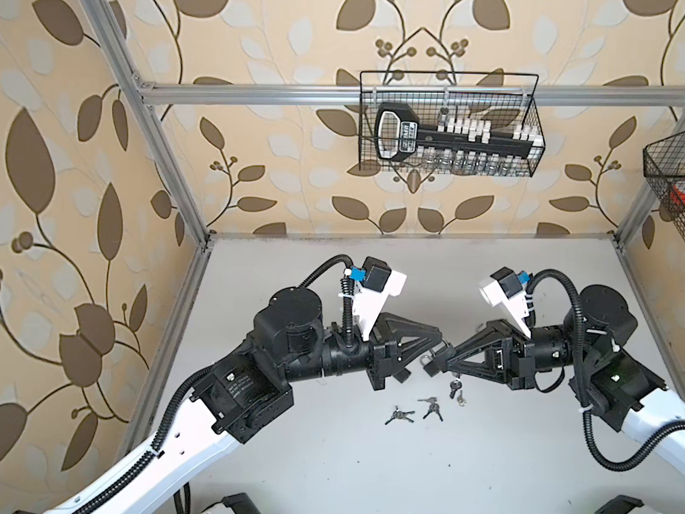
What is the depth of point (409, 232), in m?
1.26
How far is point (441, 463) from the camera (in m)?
0.85
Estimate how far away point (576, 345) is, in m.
0.48
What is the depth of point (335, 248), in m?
1.22
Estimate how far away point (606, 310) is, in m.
0.52
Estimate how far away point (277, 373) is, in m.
0.50
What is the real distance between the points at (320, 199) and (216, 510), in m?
0.77
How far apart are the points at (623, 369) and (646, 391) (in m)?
0.04
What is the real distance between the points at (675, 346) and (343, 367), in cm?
92.2
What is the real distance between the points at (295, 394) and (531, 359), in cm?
28.5
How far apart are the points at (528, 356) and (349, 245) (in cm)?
76.4
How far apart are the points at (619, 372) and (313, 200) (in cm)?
86.4
